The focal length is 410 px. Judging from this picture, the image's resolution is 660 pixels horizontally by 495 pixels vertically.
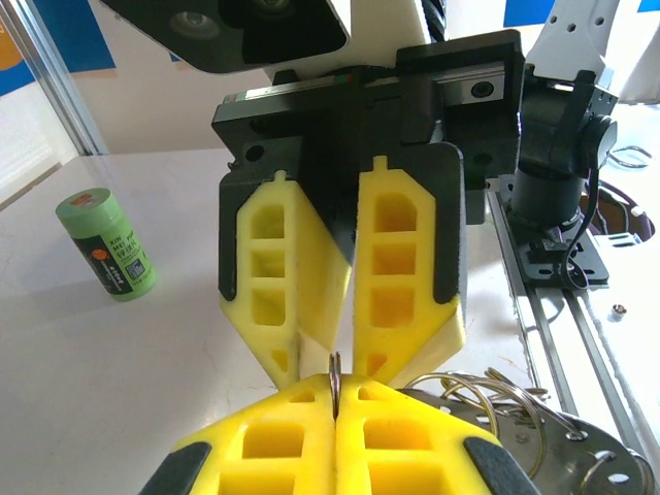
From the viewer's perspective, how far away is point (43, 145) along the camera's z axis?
727mm

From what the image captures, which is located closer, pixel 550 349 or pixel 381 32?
pixel 381 32

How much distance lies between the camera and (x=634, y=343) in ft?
0.986

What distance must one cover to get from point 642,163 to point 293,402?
0.567 metres

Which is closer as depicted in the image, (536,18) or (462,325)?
(462,325)

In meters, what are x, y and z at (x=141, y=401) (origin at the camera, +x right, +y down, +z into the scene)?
(-0.150, 0.123, 0.319)

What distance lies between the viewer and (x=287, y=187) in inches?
4.45

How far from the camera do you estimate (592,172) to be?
13.25 inches

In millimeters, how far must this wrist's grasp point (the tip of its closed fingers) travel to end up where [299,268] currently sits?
35

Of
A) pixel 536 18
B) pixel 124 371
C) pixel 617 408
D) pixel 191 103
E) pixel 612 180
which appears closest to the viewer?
pixel 617 408

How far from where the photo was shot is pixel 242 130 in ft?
0.418

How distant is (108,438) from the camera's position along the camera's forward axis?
29.7 centimetres

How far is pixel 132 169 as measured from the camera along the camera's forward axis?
0.669 m

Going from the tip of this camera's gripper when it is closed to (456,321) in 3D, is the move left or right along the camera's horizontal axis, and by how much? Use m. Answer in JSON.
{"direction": "right", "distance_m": 0.028}

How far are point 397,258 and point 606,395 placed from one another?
261mm

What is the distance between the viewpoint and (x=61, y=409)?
32.2 cm

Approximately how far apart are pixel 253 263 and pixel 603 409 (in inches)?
10.80

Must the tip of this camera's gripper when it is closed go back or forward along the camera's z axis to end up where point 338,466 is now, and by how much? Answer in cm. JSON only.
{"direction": "back", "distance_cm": 3.4}

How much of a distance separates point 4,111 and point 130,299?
49.6 cm

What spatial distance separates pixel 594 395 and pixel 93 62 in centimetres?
86.8

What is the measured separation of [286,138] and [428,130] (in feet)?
0.141

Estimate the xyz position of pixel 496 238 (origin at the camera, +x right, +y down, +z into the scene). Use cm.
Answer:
(17.0, -0.8, 41.4)

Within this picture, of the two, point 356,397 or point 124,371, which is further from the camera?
point 124,371

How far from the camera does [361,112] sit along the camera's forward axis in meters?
0.113

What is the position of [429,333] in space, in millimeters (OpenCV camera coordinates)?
(23, 20, 95)

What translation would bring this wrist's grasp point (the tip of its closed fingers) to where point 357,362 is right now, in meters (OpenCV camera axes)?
(0.005, -0.006, 0.007)

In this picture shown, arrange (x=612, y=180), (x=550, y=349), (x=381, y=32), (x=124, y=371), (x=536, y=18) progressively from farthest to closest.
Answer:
(x=536, y=18) > (x=612, y=180) > (x=124, y=371) > (x=550, y=349) > (x=381, y=32)
